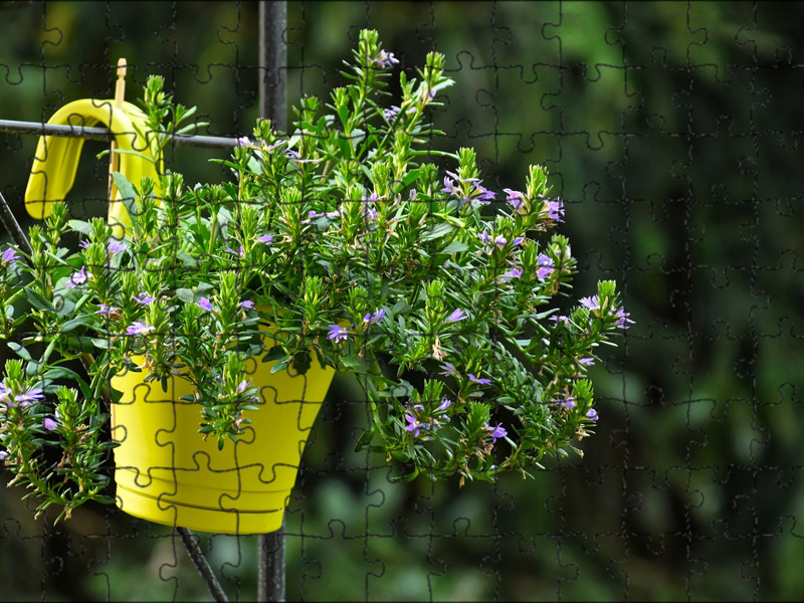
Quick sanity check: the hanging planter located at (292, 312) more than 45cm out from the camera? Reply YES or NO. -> YES.
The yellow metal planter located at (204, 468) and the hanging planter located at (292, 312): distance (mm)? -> 128
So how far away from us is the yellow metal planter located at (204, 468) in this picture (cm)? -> 100.4
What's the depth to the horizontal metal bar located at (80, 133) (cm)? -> 106.0
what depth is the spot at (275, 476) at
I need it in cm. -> 102.7
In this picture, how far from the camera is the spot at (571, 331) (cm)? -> 101.9
